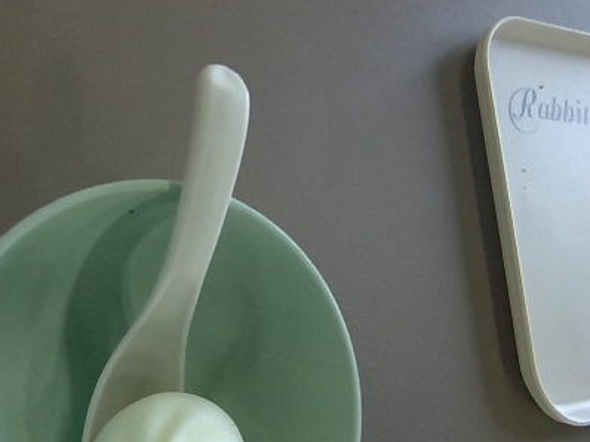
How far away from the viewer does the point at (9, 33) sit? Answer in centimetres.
approx. 24.3 cm
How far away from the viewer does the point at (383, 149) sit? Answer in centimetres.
approx. 33.5 cm
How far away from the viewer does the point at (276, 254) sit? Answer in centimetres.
approx. 22.8 cm
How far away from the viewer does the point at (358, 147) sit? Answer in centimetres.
approx. 32.6 cm
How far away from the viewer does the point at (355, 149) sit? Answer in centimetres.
approx. 32.4 cm
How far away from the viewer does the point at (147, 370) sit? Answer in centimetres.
approx. 21.1 cm
